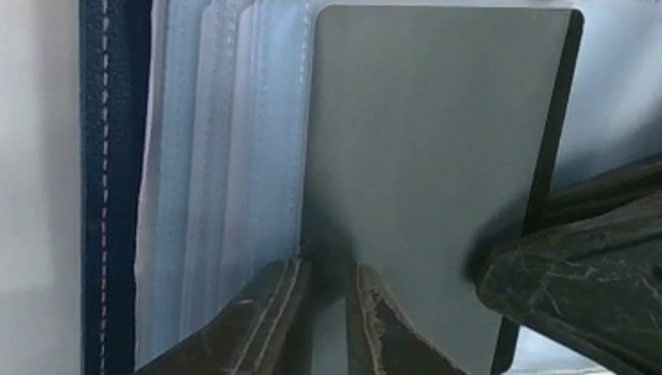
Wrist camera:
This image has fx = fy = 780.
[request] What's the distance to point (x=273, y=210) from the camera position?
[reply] 14.4 cm
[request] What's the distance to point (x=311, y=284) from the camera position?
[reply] 14.4 cm
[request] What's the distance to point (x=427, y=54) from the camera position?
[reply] 14.4 cm
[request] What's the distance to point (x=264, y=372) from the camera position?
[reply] 9.6 cm
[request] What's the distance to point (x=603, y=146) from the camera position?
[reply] 18.3 cm
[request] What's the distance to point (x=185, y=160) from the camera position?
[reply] 13.5 cm
